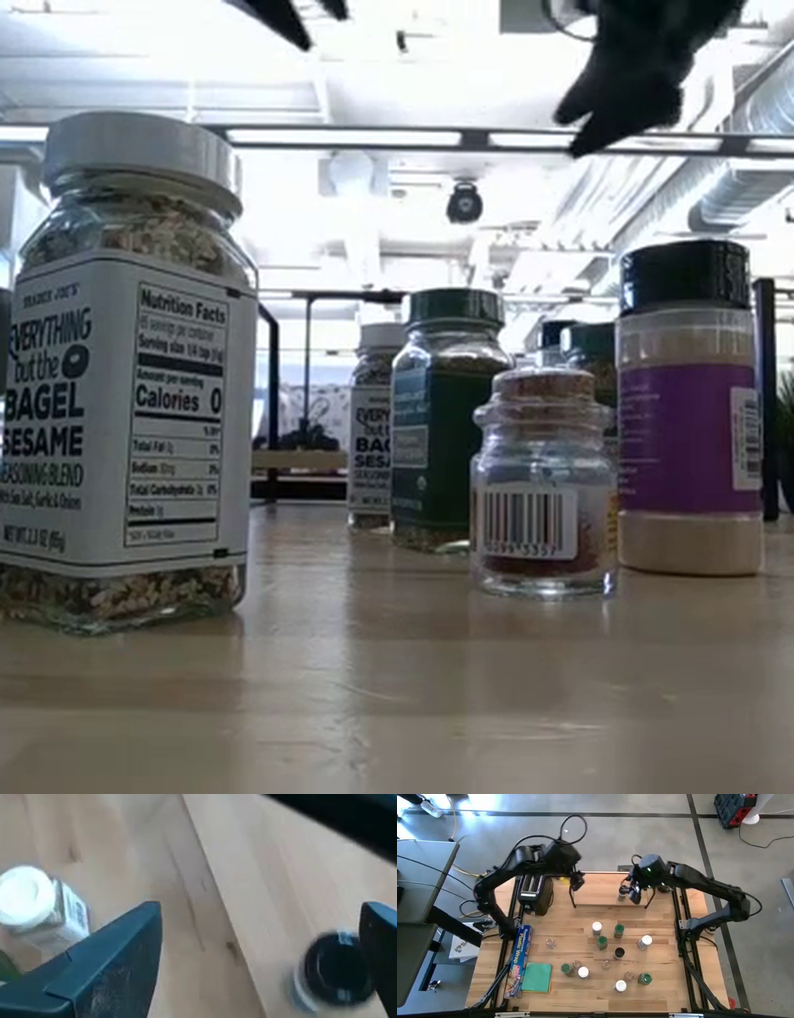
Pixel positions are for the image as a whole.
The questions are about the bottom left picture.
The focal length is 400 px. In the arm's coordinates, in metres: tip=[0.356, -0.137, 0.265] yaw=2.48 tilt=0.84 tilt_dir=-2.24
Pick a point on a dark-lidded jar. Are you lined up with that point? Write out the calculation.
Dark-lidded jar: at (332, 971)
Where the gripper would land if it went straight down: (235, 1013)
Offset right in the image ≈ 0.050 m
Offset up in the image ≈ 0.009 m
Image right, in the arm's axes = (cos(yaw), sin(yaw)) = (cos(2.48), sin(2.48)) = (-0.789, 0.614)
Image up, in the arm's axes = (-sin(yaw), cos(yaw)) = (-0.614, -0.789)
Move = offset right × image right + offset up × image up = 0.050 × (-0.789, 0.614) + 0.009 × (-0.614, -0.789) = (-0.045, 0.024) m
Goal = tip + move = (0.356, -0.137) + (-0.045, 0.024) = (0.311, -0.113) m
Length of the move = √((-0.045)² + 0.024²) = 0.051 m
Lined up (within 0.02 m)? 0.051 ≥ 0.02, so no
